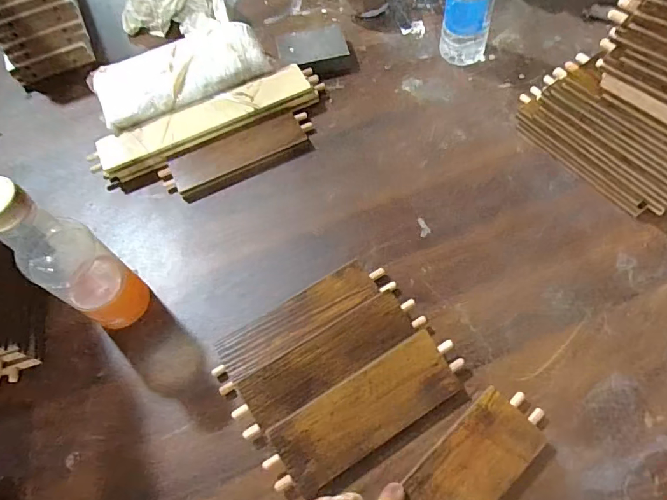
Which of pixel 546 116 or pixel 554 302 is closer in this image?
pixel 554 302

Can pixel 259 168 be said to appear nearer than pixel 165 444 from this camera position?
No

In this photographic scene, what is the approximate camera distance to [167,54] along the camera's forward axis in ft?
1.936

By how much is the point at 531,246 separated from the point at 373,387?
240mm

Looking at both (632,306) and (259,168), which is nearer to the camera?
(632,306)

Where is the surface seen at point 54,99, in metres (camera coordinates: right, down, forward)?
(-0.409, -0.221, 0.661)

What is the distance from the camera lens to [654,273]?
48.1cm

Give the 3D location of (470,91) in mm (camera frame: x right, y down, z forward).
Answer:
(185, -215, 610)

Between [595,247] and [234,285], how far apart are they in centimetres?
40.0

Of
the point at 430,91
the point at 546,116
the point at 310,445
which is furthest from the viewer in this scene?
the point at 430,91

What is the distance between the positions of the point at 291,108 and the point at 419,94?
0.580 ft

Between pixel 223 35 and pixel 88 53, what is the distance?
0.221m

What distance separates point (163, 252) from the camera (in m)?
0.534

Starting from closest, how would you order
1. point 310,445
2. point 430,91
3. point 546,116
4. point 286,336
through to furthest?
1. point 310,445
2. point 286,336
3. point 546,116
4. point 430,91

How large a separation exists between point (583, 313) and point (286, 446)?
326 mm

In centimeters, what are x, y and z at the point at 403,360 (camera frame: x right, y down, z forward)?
(6.7, 10.6, 43.3)

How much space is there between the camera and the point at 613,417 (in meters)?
0.420

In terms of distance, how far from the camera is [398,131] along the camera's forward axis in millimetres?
588

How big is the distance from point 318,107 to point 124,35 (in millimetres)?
357

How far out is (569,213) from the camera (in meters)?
0.517

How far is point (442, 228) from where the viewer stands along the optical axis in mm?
521

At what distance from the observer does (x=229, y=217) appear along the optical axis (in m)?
0.533

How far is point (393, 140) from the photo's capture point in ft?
1.908
